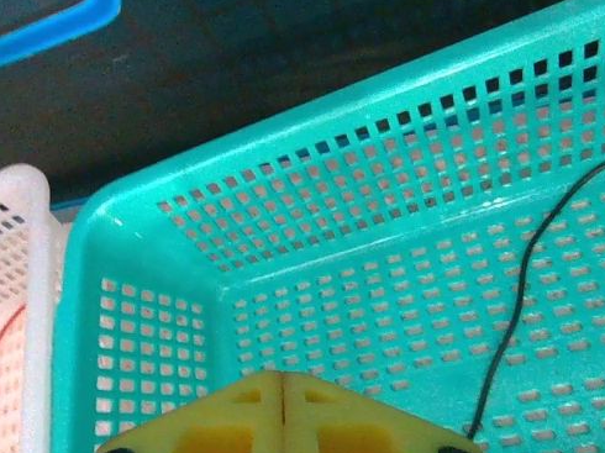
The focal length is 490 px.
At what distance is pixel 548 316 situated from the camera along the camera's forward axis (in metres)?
0.26

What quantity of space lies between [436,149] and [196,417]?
0.21m

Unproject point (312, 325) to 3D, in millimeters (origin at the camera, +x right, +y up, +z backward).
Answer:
(6, -61, -301)

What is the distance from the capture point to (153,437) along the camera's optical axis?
67 millimetres

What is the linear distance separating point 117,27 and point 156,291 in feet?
0.51

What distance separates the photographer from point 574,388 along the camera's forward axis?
24.0 cm

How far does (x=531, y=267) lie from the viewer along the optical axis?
0.27 metres

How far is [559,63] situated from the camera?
0.23m

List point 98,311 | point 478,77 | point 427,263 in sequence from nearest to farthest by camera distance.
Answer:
1. point 478,77
2. point 98,311
3. point 427,263

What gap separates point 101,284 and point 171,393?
0.238 ft

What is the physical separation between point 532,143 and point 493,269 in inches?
2.80

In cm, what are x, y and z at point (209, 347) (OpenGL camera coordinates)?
(-6.0, -7.7, -30.8)

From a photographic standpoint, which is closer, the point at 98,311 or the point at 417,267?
the point at 98,311

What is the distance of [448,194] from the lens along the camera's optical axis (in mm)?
284

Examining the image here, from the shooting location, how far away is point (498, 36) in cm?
21.3

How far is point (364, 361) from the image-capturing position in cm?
28.1

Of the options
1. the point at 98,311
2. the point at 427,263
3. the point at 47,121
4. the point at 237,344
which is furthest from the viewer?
the point at 47,121

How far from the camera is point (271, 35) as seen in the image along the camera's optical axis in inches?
10.93

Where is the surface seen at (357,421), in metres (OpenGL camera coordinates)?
(0.008, -0.029, -0.072)

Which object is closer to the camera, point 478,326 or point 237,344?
point 478,326

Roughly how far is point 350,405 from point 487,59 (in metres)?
0.18

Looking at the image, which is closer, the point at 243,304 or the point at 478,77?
the point at 478,77

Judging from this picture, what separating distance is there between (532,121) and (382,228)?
0.10m
